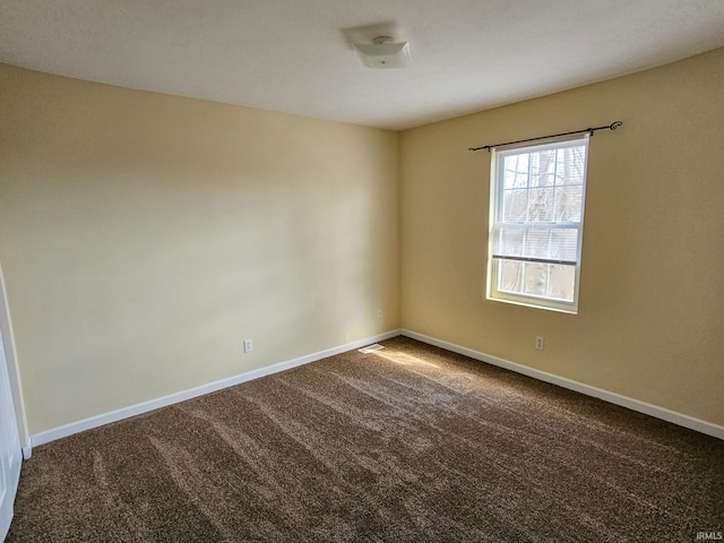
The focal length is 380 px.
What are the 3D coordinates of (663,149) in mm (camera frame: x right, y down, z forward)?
(2034, -820, 2566)

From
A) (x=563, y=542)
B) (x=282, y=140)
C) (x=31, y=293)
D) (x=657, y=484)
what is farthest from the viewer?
(x=282, y=140)

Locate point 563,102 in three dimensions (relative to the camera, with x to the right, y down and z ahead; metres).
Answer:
(1.61, -1.35, 3.03)

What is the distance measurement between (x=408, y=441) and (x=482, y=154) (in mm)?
2653

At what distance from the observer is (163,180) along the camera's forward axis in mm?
2904

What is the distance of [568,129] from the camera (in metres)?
3.02

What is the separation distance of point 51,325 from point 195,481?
57.2 inches

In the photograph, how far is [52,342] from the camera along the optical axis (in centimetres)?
255

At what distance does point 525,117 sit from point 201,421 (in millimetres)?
3596

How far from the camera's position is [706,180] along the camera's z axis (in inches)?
95.0

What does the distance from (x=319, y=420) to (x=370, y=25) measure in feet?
8.27

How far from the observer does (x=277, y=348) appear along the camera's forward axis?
12.1ft

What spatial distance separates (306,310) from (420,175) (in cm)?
196

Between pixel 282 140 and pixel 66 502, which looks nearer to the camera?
pixel 66 502

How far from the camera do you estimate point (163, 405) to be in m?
3.04

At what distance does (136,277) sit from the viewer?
2.85m

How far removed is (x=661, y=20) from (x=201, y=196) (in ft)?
10.3

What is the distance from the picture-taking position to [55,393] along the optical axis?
8.51 ft

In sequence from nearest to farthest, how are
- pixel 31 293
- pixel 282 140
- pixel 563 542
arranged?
pixel 563 542 → pixel 31 293 → pixel 282 140

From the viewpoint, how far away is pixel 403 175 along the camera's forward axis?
4484mm

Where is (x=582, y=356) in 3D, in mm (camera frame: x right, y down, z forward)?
(1812, 703, 3133)

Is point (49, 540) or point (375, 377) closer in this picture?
point (49, 540)

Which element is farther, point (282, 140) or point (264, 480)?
point (282, 140)
